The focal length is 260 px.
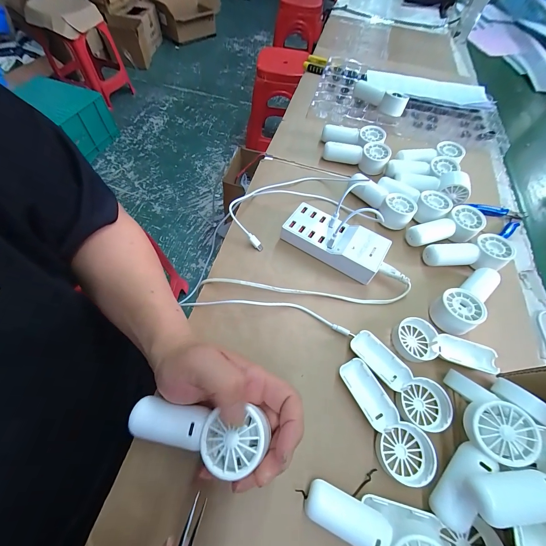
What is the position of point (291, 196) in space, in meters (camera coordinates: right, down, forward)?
(0.029, -0.118, 0.395)

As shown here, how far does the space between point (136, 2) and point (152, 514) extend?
276.5cm

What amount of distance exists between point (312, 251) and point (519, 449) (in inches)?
10.47

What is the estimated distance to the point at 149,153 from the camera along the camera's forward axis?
4.800 ft

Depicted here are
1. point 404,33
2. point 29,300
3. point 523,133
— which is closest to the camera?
point 29,300

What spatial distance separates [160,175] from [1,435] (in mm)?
1343

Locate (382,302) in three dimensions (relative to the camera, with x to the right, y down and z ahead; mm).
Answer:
(139, 38, 323)

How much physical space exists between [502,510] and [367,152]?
1.481ft

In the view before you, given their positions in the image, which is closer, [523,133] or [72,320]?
[72,320]

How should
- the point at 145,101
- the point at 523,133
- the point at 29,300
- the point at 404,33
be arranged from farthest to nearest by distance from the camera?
the point at 145,101 → the point at 523,133 → the point at 404,33 → the point at 29,300

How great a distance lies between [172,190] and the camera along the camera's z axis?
4.382 ft

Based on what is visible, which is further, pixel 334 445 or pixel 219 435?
pixel 334 445

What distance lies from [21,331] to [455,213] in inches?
23.67

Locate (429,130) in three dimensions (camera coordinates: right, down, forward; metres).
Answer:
(0.324, -0.295, 0.530)

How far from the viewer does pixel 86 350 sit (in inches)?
13.41

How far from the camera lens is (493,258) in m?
0.34

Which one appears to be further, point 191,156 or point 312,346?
point 191,156

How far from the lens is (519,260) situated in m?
0.37

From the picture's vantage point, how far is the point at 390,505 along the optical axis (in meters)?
0.22

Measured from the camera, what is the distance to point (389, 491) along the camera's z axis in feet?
0.74

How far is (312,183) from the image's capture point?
431mm

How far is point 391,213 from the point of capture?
0.37m

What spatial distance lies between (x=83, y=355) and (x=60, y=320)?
0.06 m
